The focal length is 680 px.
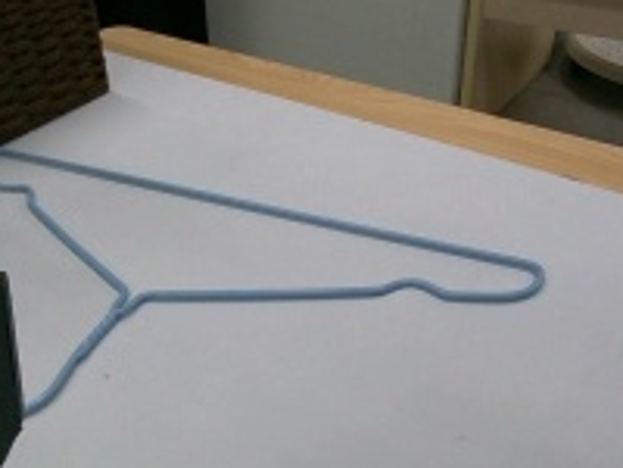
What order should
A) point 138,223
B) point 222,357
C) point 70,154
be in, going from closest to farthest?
point 222,357, point 138,223, point 70,154

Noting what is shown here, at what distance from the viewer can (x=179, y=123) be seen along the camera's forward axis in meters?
0.527

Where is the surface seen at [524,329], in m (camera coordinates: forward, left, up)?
(0.335, -0.103, -0.046)

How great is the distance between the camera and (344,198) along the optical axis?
0.433 m

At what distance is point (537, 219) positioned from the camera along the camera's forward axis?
0.407 meters

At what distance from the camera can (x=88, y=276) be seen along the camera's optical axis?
0.379 meters

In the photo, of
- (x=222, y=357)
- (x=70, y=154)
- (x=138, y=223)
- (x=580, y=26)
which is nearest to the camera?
(x=222, y=357)

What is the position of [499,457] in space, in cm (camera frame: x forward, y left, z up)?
(27.7, -7.6, -9.0)

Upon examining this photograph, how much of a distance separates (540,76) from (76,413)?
6.173 feet

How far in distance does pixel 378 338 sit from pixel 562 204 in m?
0.162

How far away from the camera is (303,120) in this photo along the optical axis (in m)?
0.522

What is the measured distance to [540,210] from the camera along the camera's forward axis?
414mm

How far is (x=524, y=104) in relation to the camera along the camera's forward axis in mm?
1817

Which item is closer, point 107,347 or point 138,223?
point 107,347

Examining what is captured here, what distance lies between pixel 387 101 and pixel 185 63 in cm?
20.7

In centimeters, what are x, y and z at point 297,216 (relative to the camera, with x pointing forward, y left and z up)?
(41.5, 0.9, 1.0)

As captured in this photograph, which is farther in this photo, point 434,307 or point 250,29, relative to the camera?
point 250,29

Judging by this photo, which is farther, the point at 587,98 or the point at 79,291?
the point at 587,98

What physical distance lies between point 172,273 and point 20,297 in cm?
8.5

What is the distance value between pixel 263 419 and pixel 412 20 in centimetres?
139.8

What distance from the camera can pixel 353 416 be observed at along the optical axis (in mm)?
294

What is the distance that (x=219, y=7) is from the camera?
1.770 metres

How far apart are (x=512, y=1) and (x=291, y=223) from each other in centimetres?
120.7
